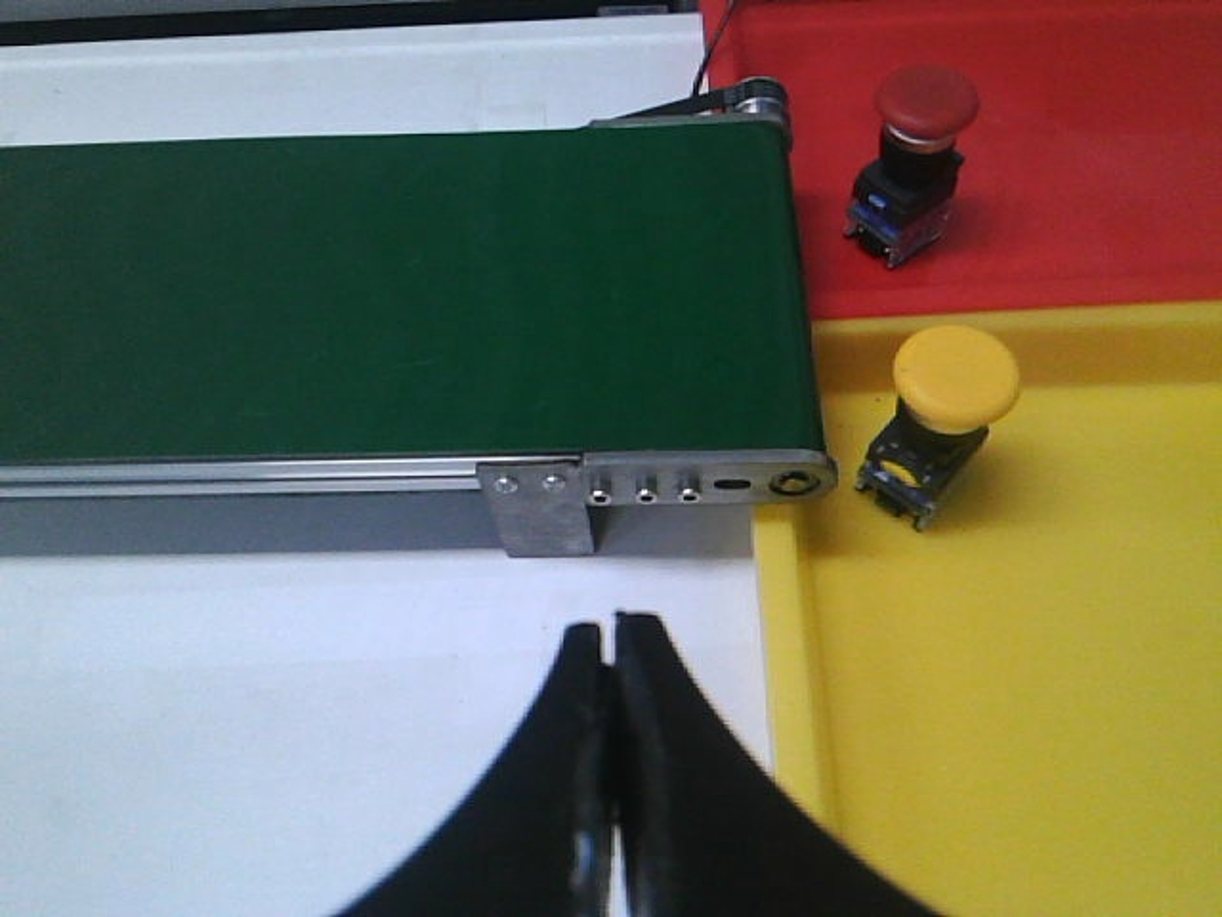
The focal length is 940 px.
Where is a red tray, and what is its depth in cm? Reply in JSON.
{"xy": [1089, 201], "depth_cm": 43.2}
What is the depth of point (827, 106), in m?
0.47
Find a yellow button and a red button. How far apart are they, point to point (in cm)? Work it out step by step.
Yellow button: pixel (957, 373), depth: about 29.4 cm
Red button: pixel (927, 104), depth: about 36.0 cm
Gap across the image: about 10.7 cm
Depth gap = 36.0 - 29.4 = 6.6 cm
Distance = sqrt(gap across the image^2 + depth gap^2) = sqrt(10.7^2 + 6.6^2) = 12.6 cm
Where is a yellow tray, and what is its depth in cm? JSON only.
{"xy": [995, 692], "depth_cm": 31.8}
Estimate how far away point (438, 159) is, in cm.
36.7
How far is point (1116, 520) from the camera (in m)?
0.35
